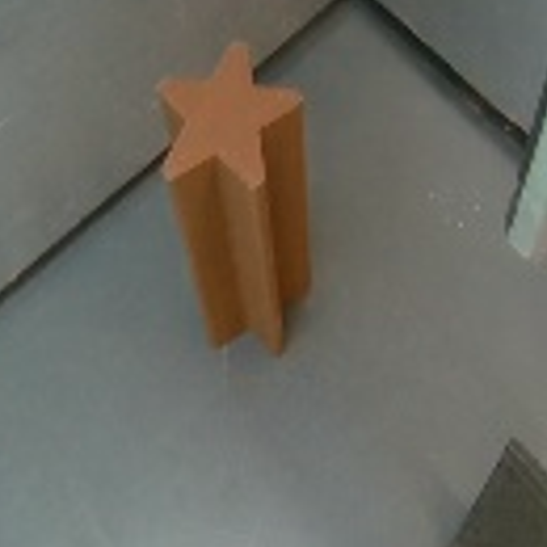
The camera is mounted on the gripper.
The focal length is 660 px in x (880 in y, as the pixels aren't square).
What depth would a depth sensor at the camera report for pixel <220, 376>?
31.1 centimeters
Find the distance between pixel <372, 124> and pixel <27, 376>.
19.9 centimeters
distance from pixel <77, 296> to pixel <220, 376>?
8.0 centimeters
What is the depth value of pixel <309, 355>?
31.1 centimeters
Looking at this photo, what's the depth of pixel <372, 124>?
36.1 centimeters
How far apart, point to point, are pixel <313, 380> and pixel <309, 355>?
1.0 centimeters
